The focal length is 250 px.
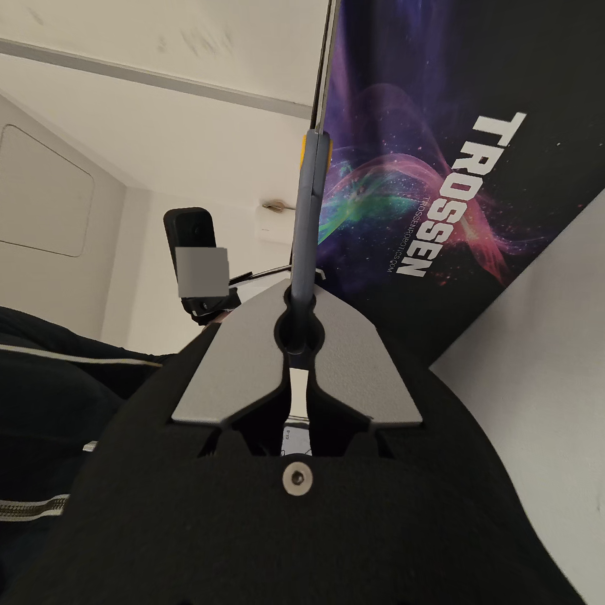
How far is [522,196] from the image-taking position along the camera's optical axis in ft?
0.633

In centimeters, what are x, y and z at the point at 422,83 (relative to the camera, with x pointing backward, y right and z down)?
(-15.3, 7.2, -13.2)

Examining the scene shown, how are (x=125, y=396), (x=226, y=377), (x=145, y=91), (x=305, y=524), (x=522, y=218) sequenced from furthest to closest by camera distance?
(x=145, y=91) → (x=125, y=396) → (x=522, y=218) → (x=226, y=377) → (x=305, y=524)

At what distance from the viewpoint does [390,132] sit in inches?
6.75

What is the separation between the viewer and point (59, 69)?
0.787m

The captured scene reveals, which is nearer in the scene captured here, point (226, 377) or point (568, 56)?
point (226, 377)

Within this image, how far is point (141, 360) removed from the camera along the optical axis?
14.96 inches

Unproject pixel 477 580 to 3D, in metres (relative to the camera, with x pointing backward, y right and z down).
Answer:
(-0.038, 0.026, 0.042)

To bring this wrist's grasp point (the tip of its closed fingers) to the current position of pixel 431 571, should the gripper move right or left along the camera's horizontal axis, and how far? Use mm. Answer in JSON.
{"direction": "right", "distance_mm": 22}

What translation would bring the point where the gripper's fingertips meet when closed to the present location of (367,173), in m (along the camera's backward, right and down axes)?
(-0.047, 0.051, -0.087)

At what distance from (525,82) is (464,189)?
2.48 inches

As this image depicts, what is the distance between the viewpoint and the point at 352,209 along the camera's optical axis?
21.0 cm

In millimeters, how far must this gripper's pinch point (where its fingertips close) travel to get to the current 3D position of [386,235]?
123

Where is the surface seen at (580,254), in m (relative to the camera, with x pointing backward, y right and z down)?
(-0.192, 0.211, -0.036)

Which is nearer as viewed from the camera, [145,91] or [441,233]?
[441,233]

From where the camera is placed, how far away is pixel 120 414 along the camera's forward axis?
63 millimetres

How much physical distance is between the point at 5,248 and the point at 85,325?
0.644 metres

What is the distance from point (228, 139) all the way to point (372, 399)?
3.919ft

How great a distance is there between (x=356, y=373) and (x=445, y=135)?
18.2 cm

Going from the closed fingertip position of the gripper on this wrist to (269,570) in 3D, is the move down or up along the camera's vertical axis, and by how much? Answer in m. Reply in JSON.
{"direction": "down", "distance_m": 0.050}

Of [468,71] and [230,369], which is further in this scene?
[468,71]

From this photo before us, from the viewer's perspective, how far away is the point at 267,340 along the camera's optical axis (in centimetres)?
8.7

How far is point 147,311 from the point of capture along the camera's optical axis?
178.7 centimetres

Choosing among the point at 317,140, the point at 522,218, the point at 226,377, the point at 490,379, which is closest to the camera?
the point at 226,377

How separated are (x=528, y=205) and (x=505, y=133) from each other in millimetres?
63

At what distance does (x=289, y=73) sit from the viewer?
0.666m

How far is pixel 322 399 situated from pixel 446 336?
1.002 feet
